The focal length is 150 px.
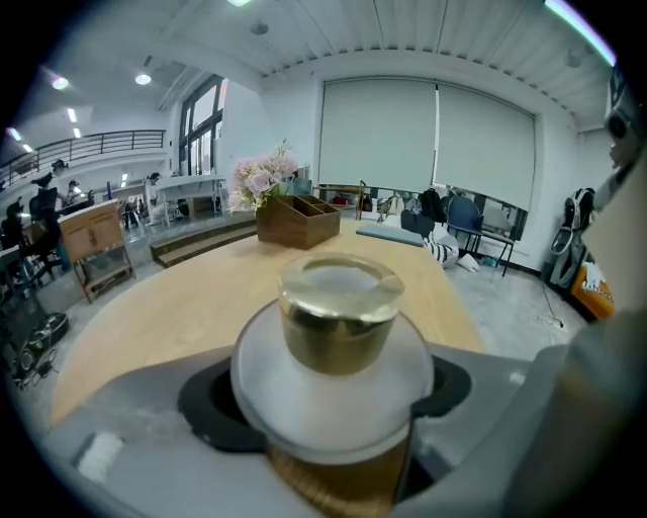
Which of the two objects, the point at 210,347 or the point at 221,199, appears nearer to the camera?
the point at 210,347

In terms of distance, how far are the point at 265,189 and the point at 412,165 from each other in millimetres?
2210

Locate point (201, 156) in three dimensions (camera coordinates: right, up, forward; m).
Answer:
(-3.555, 3.008, 3.067)

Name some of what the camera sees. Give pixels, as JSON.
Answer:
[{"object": "jar", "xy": [338, 350]}]

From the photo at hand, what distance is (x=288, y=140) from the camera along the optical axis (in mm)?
1938

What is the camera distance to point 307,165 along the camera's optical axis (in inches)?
77.24

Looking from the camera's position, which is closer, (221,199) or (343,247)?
(343,247)

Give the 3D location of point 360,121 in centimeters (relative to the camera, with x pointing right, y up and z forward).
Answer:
(45.6, 195.1, 165.0)

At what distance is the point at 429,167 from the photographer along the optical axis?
1.605m

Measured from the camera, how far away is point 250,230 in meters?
1.928

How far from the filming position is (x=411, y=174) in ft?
5.662

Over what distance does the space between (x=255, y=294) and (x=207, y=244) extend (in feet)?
5.669

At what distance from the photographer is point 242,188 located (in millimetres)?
253

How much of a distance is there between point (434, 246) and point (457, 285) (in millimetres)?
418

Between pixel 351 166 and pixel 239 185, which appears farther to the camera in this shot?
pixel 351 166

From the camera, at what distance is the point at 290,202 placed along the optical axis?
380 millimetres

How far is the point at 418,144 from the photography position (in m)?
1.532

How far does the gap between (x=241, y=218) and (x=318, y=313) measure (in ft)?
8.431
